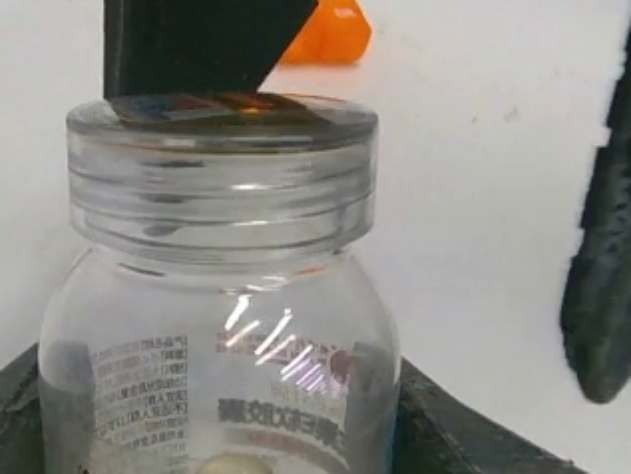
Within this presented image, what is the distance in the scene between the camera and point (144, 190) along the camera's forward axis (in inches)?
3.37

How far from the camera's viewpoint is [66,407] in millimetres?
96

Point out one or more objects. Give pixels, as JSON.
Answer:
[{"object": "clear round vial", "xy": [219, 375]}]

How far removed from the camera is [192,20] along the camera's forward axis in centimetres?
13.4

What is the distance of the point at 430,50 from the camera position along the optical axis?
0.479 m

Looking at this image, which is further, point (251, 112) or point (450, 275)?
point (450, 275)

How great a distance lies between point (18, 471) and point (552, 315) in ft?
0.975

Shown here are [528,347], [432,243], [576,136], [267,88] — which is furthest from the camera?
[576,136]

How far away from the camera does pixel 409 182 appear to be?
39.6 cm

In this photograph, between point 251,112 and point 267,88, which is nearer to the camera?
point 251,112

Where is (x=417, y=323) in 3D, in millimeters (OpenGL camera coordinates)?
(42, -37, -337)

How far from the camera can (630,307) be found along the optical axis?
8.3cm

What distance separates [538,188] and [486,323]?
10.1 centimetres

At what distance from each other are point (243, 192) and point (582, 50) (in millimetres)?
475

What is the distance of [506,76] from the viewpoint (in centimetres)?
47.8

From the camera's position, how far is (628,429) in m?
0.326

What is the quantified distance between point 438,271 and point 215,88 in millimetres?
233

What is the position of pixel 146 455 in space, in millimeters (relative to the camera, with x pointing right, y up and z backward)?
(-20, -26, -92)
